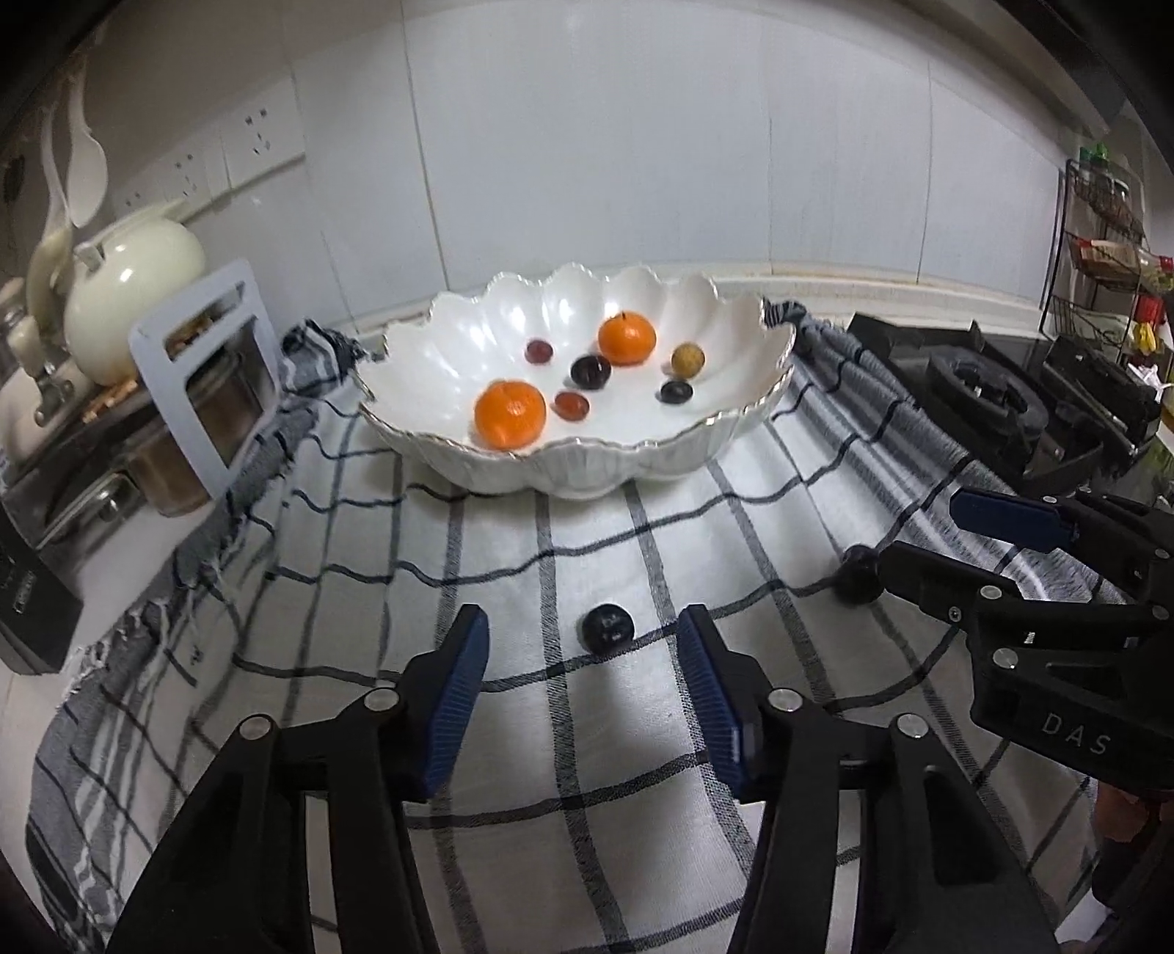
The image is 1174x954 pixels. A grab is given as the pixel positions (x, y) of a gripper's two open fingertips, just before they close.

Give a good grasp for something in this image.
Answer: [[558, 637], [659, 628]]

